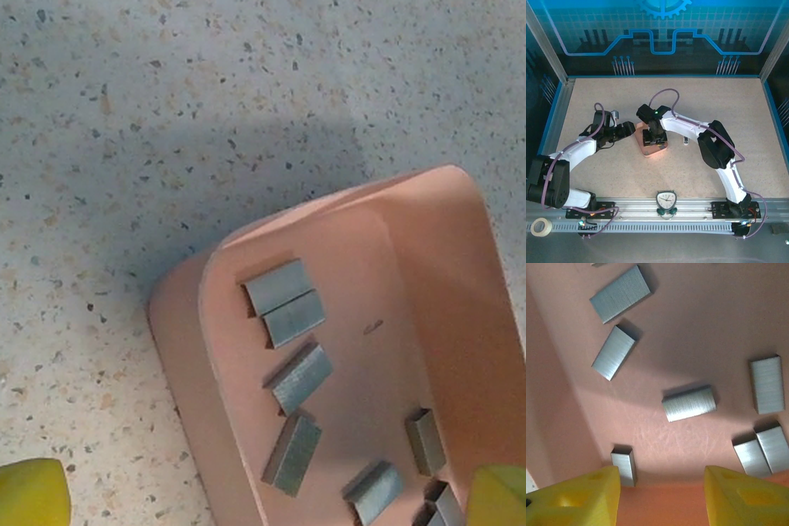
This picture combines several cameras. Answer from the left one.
Camera distance of the spot at pixel 298,519, in centimeters? No need to be exact.
19
Camera distance of the spot at pixel 64,140, in centimeters? No need to be exact.
16
Camera distance of the spot at pixel 136,313, in centimeters? No need to be exact.
17
